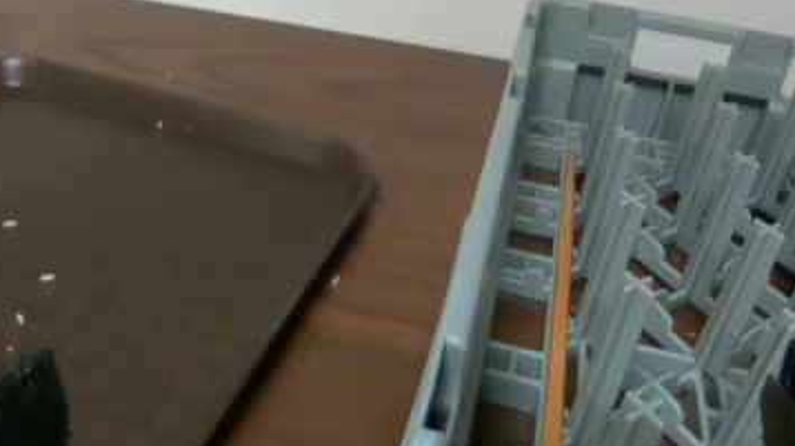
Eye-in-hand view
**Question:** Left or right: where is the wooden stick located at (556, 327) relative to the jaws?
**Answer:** Right.

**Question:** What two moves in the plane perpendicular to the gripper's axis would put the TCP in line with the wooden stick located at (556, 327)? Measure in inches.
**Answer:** Right by 2.6 in and down by 5.2 in.

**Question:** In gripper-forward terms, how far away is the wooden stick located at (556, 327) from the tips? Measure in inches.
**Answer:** Approximately 7.1 in.

